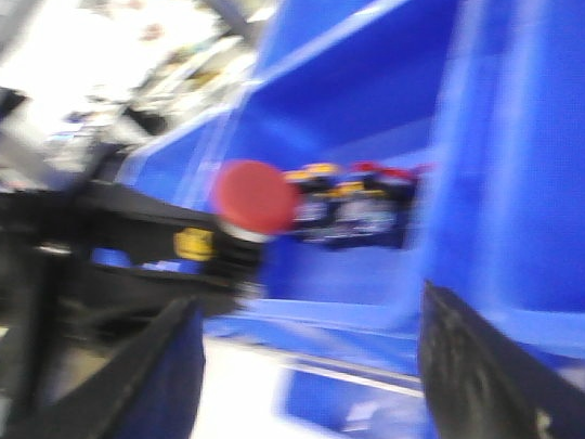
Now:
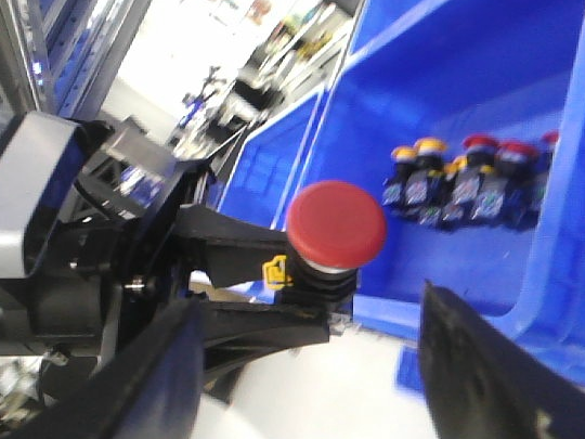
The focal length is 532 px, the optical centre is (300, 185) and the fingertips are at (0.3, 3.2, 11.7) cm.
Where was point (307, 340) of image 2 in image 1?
[218, 310]
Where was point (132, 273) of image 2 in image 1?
[42, 237]
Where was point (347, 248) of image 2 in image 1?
[263, 217]
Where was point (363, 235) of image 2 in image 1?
[277, 207]
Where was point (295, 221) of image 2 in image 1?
[221, 190]
